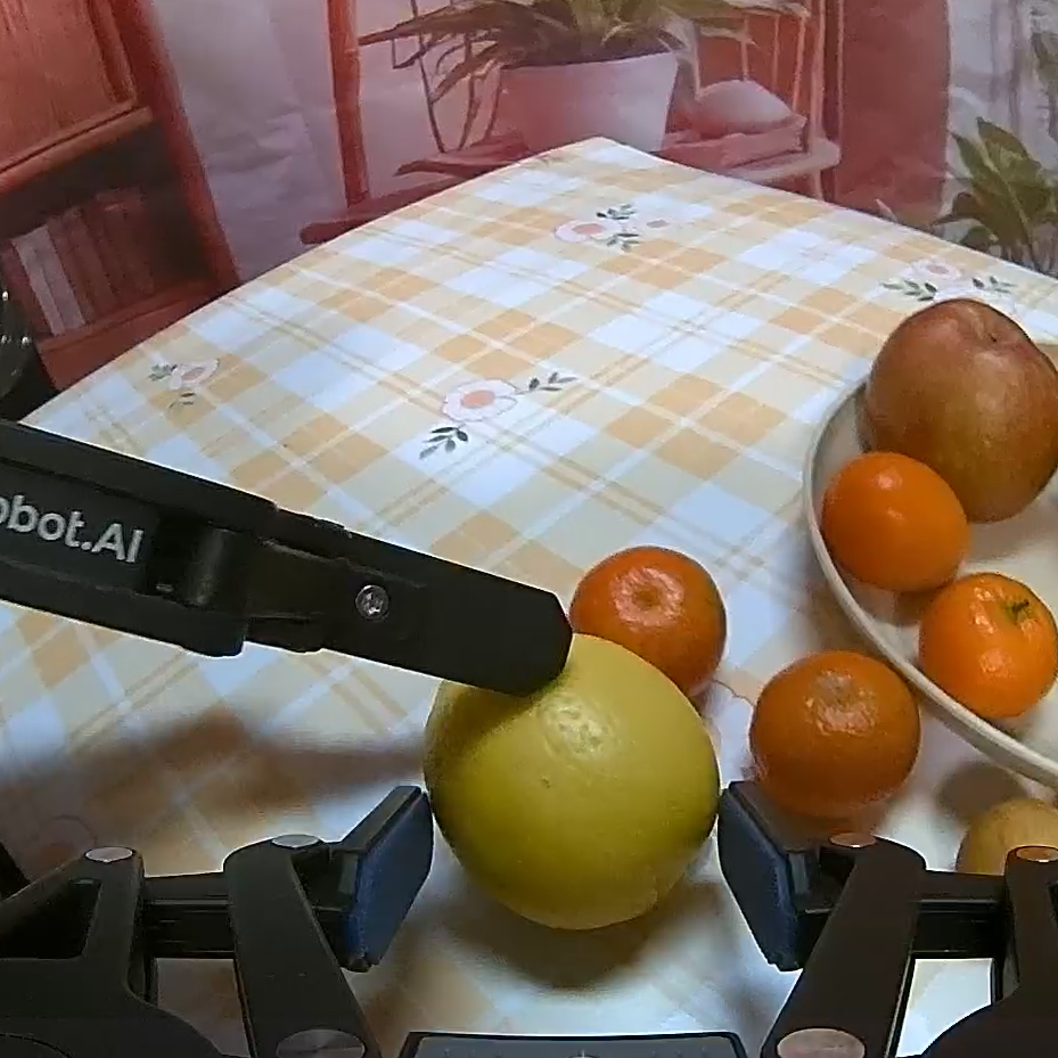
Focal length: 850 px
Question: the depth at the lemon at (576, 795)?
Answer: 12.4 centimeters

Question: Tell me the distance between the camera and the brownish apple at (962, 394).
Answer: 20.8 centimeters

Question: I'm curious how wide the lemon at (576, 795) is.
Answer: 4.5 centimeters

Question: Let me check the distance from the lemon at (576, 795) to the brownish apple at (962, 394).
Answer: 15.9 centimeters

